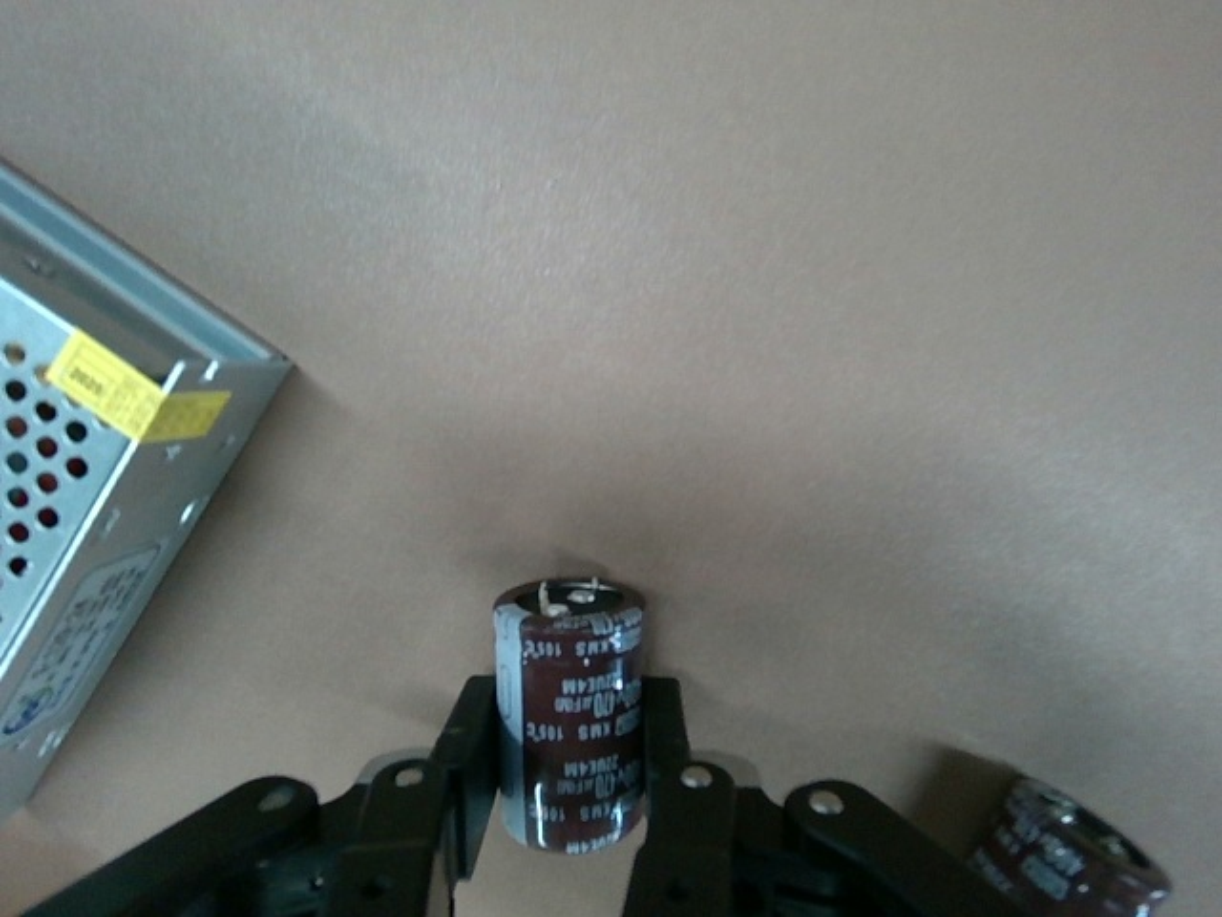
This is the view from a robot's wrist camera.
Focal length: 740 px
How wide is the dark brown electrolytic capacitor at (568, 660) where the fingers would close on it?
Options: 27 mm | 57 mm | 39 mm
27 mm
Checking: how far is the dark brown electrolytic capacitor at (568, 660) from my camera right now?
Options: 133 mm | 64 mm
133 mm
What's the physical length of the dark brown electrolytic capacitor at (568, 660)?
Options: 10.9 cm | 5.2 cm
5.2 cm
